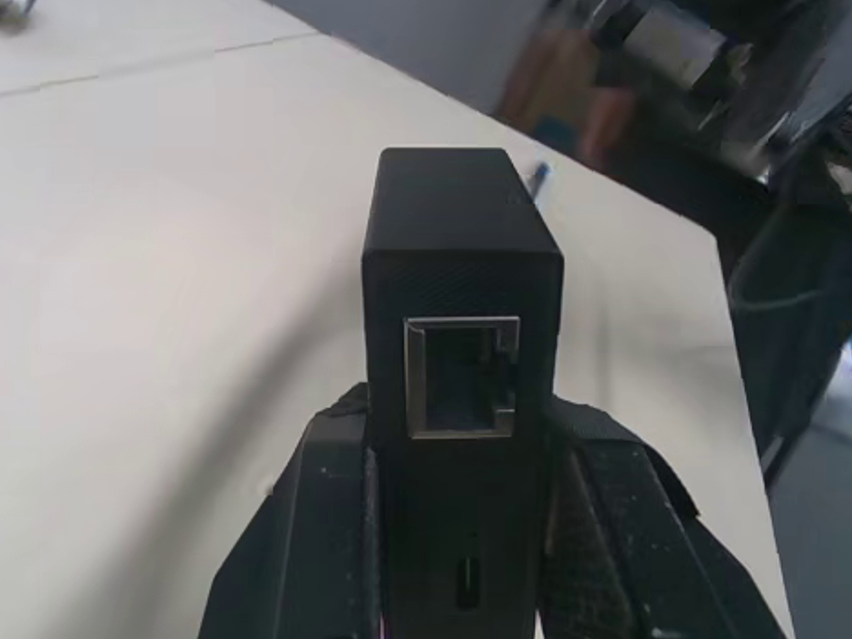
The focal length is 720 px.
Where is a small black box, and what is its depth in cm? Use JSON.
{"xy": [459, 263], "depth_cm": 7.5}
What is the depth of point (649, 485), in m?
0.071
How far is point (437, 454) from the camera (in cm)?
8.0
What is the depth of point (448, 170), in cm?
10.7
